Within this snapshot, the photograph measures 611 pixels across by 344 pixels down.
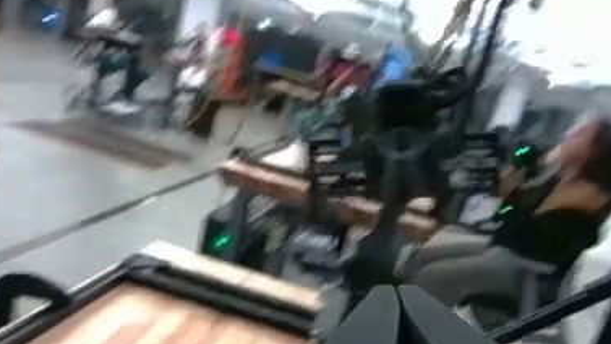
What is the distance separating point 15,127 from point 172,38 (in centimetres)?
176.3

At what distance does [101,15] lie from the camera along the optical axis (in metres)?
5.873

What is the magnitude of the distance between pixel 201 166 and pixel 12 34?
2.778 metres

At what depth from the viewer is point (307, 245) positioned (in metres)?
2.871

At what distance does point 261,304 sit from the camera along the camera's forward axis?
84.1 cm

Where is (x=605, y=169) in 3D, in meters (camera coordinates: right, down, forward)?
(1.074, -0.012, 1.788)

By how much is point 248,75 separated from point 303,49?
0.640 m

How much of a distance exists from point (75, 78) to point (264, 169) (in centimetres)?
498.0

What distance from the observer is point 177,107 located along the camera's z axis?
5.850 m

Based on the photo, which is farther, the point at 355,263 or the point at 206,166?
the point at 206,166

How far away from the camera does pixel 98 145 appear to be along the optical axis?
4.987 metres

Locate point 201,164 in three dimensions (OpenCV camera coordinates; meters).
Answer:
(-0.986, -0.059, 5.209)

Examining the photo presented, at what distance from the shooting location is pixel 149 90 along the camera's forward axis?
5893 mm

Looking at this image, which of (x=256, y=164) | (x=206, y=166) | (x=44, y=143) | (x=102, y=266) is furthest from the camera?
(x=206, y=166)

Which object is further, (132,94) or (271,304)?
(132,94)

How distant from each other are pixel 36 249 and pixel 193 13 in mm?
3507

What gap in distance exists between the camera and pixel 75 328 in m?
0.685

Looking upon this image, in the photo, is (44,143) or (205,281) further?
(44,143)

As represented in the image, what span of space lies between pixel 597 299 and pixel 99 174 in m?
4.048

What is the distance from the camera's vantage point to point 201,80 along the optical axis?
18.848ft

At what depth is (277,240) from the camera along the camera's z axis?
106.16 inches

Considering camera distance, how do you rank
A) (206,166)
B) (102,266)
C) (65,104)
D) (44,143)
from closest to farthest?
(102,266) → (44,143) → (206,166) → (65,104)

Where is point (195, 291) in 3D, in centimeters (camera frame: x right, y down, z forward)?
(-17.2, 18.9, 83.4)
